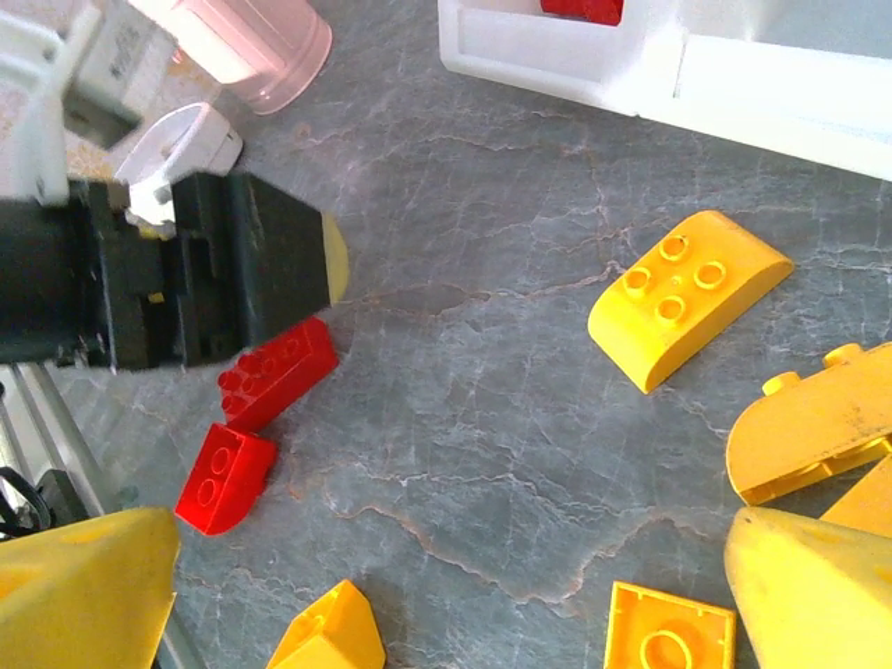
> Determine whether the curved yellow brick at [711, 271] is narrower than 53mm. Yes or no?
Yes
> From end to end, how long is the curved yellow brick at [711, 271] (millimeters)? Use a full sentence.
The longest measurement of the curved yellow brick at [711, 271] is around 61mm.
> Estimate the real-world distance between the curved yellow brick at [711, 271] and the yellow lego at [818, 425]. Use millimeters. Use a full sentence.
Between the curved yellow brick at [711, 271] and the yellow lego at [818, 425], the distance is 59mm.
